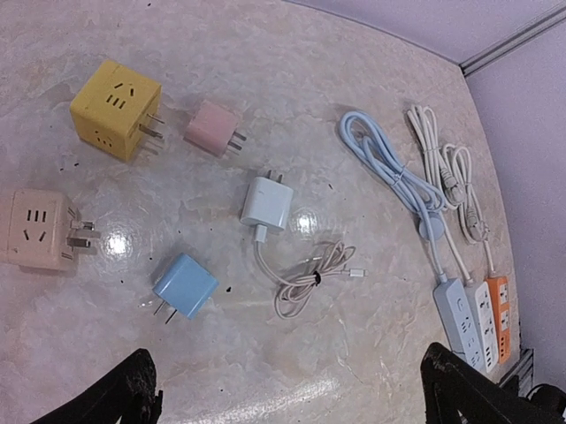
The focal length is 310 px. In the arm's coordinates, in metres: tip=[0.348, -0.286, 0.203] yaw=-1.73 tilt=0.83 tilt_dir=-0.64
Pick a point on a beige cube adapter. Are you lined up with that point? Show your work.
Beige cube adapter: at (40, 224)
Spot straight below the gripper: (190, 319)
Error right in the picture: about -0.126 m
Error up in the picture: about 0.065 m
Picture right, in the arm's axes = (cos(yaw), sin(yaw)) = (cos(-1.73), sin(-1.73)) = (-0.159, -0.987)
Picture up, in the arm's axes = (-sin(yaw), cos(yaw)) = (0.987, -0.159)
Move = error right * picture right + error up * picture up = -0.126 * (-0.159, -0.987) + 0.065 * (0.987, -0.159) = (0.084, 0.114) m
Target = tip + move = (0.348, -0.286) + (0.084, 0.114) = (0.432, -0.172) m
Length of the move = sqrt(0.084^2 + 0.114^2) = 0.142 m
Lined up (within 0.02 m)? 0.142 >= 0.02, so no
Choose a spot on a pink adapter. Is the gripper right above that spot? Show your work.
Pink adapter: at (210, 130)
Spot straight below the gripper: (190, 319)
Error right in the picture: about 0.006 m
Error up in the picture: about 0.172 m
Picture right, in the arm's axes = (cos(yaw), sin(yaw)) = (cos(-1.73), sin(-1.73)) = (-0.159, -0.987)
Picture up, in the arm's axes = (-sin(yaw), cos(yaw)) = (0.987, -0.159)
Move = error right * picture right + error up * picture up = 0.006 * (-0.159, -0.987) + 0.172 * (0.987, -0.159) = (0.169, -0.033) m
Target = tip + move = (0.348, -0.286) + (0.169, -0.033) = (0.517, -0.319) m
Length of the move = sqrt(0.169^2 + (-0.033)^2) = 0.172 m
Lined up (within 0.02 m)? 0.172 >= 0.02, so no
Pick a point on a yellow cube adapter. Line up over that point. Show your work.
Yellow cube adapter: at (115, 106)
Spot straight below the gripper: (190, 319)
Error right in the picture: about -0.082 m
Error up in the picture: about 0.164 m
Picture right, in the arm's axes = (cos(yaw), sin(yaw)) = (cos(-1.73), sin(-1.73)) = (-0.159, -0.987)
Picture up, in the arm's axes = (-sin(yaw), cos(yaw)) = (0.987, -0.159)
Move = error right * picture right + error up * picture up = -0.082 * (-0.159, -0.987) + 0.164 * (0.987, -0.159) = (0.175, 0.055) m
Target = tip + move = (0.348, -0.286) + (0.175, 0.055) = (0.523, -0.231) m
Length of the move = sqrt(0.175^2 + 0.055^2) = 0.183 m
Already lined up (within 0.02 m)? 0.183 >= 0.02, so no
